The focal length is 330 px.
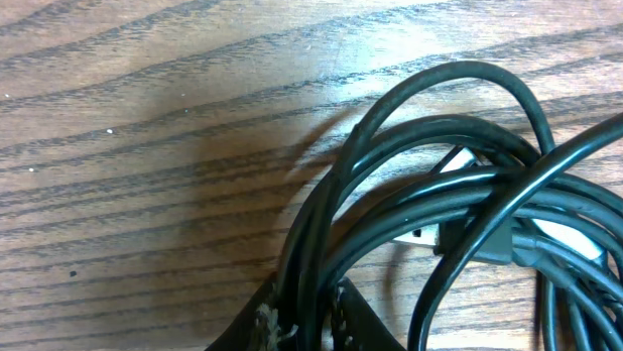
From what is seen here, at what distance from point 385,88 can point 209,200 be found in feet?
0.197

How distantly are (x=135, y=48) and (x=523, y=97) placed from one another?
0.362 ft

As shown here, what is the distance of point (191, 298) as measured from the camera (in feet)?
0.312

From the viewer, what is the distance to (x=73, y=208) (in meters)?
0.091

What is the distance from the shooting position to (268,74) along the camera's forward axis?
0.092 metres

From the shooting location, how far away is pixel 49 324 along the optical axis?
0.093 meters

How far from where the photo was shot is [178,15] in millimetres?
89

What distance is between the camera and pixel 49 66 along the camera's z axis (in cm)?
8.7

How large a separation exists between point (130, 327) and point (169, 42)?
0.082 metres

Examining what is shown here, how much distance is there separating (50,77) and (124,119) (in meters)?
0.022

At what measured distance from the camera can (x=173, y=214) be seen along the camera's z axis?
0.093 metres

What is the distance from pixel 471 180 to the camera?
0.087 m

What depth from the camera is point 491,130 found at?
8.9 centimetres

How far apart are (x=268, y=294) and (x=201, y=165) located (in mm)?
40

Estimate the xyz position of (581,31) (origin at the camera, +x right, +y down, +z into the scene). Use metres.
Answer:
(0.082, -0.044, 0.098)

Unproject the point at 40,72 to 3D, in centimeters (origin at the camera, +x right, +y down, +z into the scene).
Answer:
(-7.3, -2.8, 8.7)

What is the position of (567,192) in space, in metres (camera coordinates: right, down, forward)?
(0.070, 0.005, 0.089)

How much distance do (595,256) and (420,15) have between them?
0.089 m
